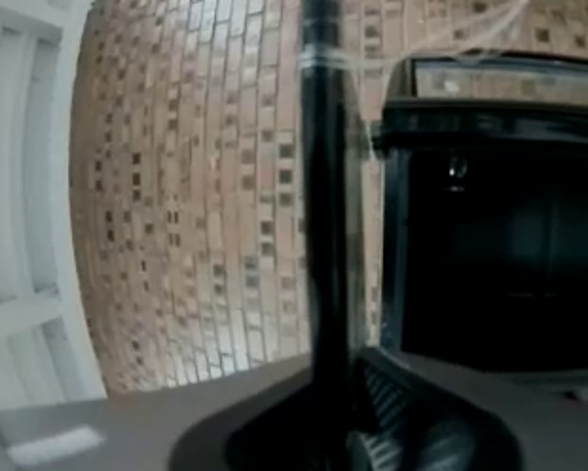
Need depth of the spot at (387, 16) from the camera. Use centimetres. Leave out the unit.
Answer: 57.7
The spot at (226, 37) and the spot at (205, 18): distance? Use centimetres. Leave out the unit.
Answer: 11.9
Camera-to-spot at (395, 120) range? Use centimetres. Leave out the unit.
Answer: 30.0
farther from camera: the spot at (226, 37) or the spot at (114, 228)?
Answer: spot at (114, 228)
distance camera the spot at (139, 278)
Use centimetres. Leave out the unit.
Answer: 104.2
